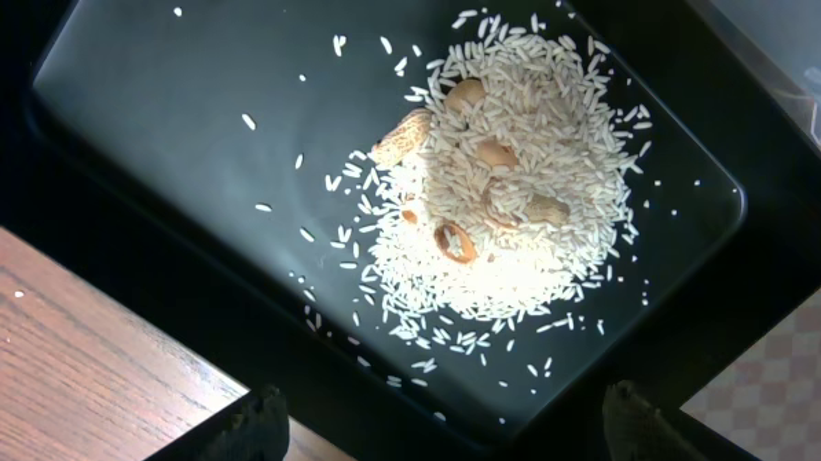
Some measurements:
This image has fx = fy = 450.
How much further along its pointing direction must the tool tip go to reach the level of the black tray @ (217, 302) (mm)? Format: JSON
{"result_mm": 78}

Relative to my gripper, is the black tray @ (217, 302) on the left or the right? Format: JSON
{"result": "left"}

